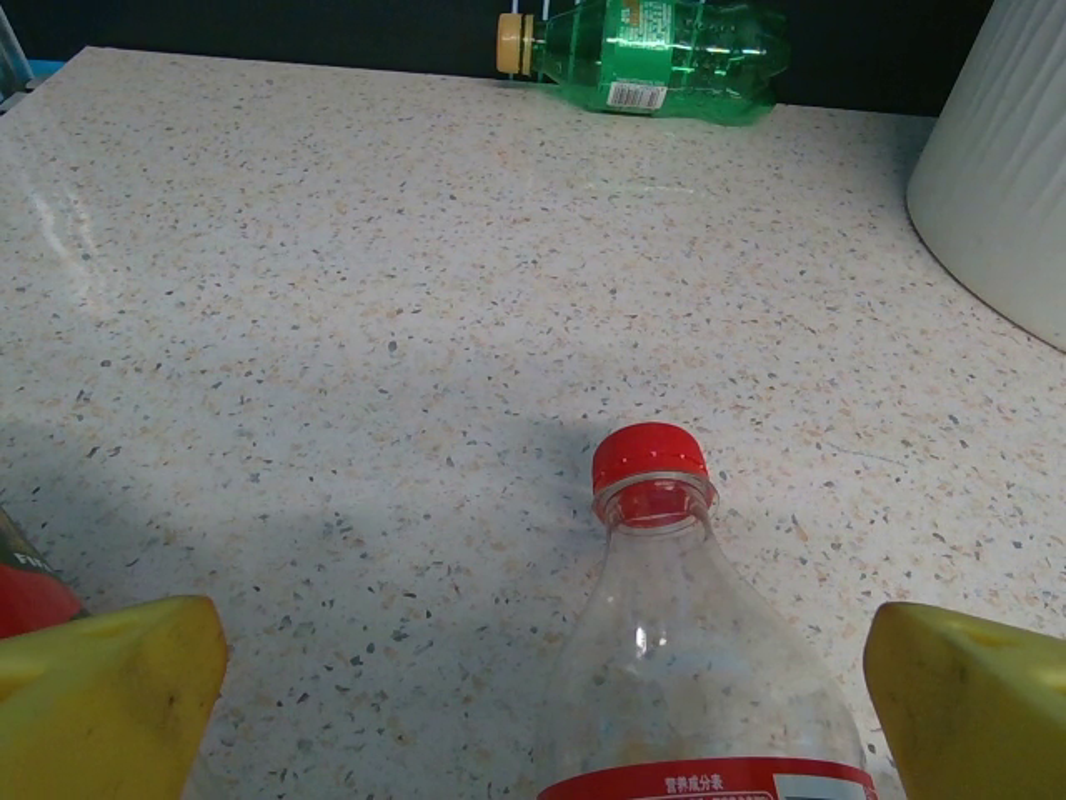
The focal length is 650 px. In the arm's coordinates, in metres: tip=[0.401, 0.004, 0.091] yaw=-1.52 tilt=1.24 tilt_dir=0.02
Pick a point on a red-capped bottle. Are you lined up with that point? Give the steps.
Red-capped bottle: pixel (667, 634)
Where the gripper would land if it went straight down: (508, 779)
Gap right in the picture ≈ 0.030 m
Gap up in the picture ≈ 0.018 m
Picture right, in the arm's axes = (cos(yaw), sin(yaw)) = (cos(-1.52), sin(-1.52)) = (0.051, -0.999)
Picture up, in the arm's axes = (-sin(yaw), cos(yaw)) = (0.999, 0.051)
Move = gap right × picture right + gap up × picture up = 0.030 × (0.051, -0.999) + 0.018 × (0.999, 0.051) = (0.020, -0.029) m
New position = tip + move = (0.401, 0.004) + (0.020, -0.029) = (0.421, -0.025) m
Length of the move = √(0.020² + (-0.029)²) = 0.035 m
Lined up (within 0.02 m)? 0.035 ≥ 0.02, so no
